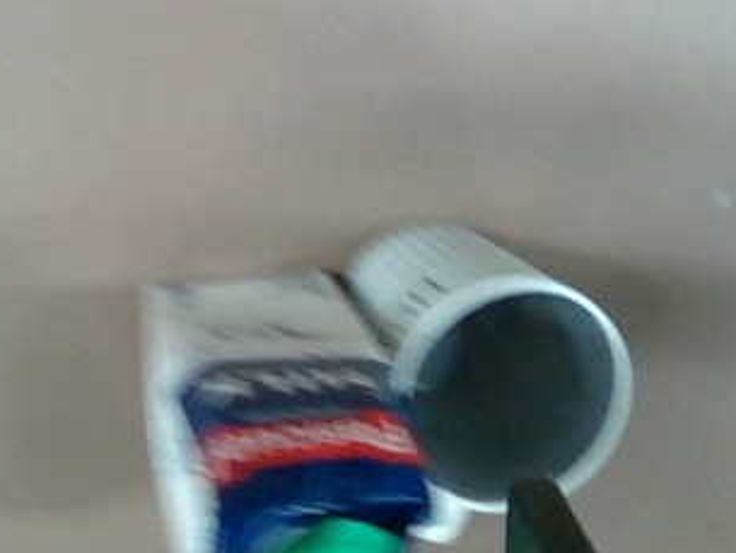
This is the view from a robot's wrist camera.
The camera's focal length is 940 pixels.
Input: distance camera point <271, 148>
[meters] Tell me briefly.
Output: The estimated depth of point <271, 148> from the camera is 0.368 m.
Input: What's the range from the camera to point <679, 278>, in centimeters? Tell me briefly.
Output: Point <679, 278> sits 43.0 cm from the camera.
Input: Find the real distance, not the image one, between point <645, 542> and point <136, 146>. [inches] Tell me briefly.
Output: A straight line from point <645, 542> to point <136, 146> would be 11.8 in long.
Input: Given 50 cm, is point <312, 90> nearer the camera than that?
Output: yes
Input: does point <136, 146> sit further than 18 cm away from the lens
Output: yes
